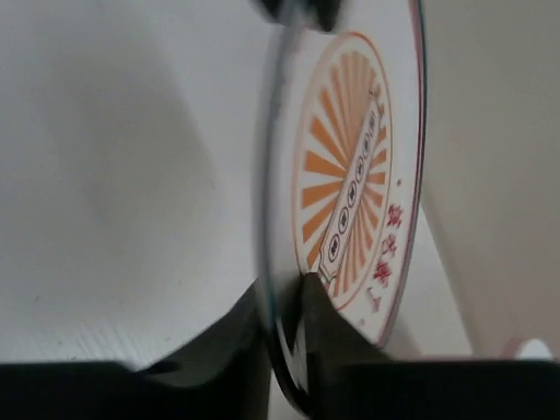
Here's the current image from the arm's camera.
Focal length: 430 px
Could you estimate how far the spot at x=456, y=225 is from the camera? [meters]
0.531 meters from the camera.
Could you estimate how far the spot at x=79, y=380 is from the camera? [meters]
0.033 meters from the camera.
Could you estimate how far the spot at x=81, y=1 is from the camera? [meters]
0.309 meters from the camera.
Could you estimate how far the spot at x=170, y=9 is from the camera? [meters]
0.352 meters from the camera.
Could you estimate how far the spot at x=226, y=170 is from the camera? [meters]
0.363 meters from the camera.
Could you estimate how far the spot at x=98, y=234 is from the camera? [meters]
0.289 meters from the camera.
